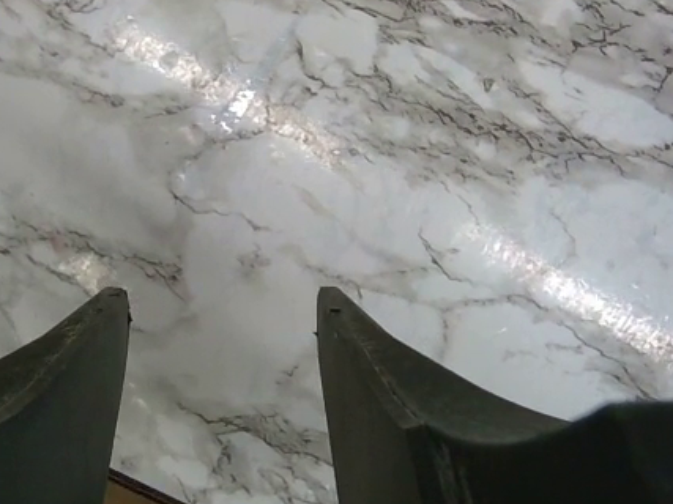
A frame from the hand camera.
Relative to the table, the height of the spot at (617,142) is 0 inches.
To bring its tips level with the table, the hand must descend 6 inches.
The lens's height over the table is 12 inches.
